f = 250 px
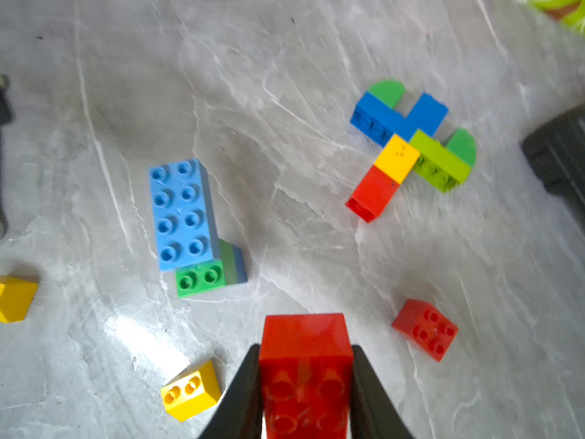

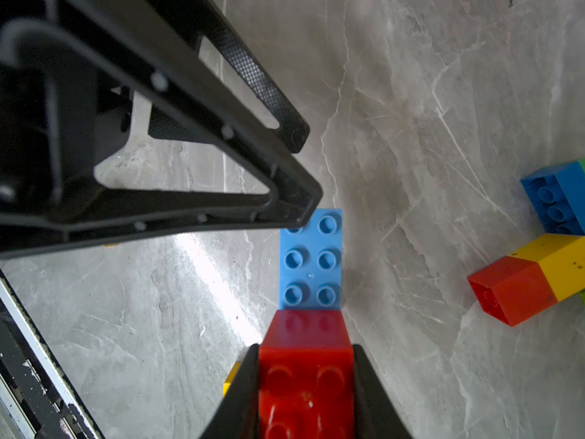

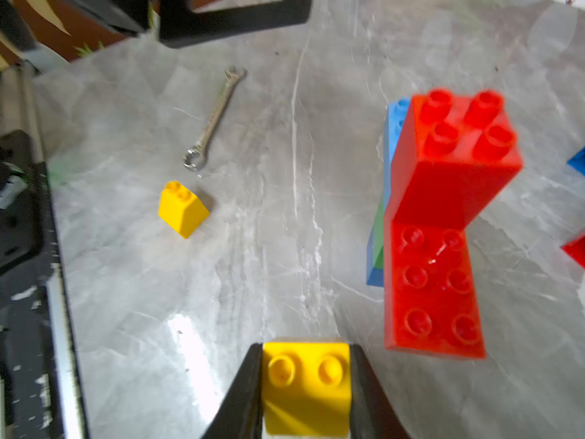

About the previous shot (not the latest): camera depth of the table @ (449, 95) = 20.7 centimetres.
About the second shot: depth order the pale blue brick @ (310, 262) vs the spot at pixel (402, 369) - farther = The spot at pixel (402, 369).
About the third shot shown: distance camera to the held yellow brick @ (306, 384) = 8.4 centimetres.
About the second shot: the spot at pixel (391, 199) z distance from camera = 21.3 centimetres.
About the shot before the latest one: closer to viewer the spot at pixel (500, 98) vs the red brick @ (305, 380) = The red brick @ (305, 380).
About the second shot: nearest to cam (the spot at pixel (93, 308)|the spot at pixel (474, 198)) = The spot at pixel (474, 198).
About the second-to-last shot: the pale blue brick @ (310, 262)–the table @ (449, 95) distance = 19.7 centimetres.
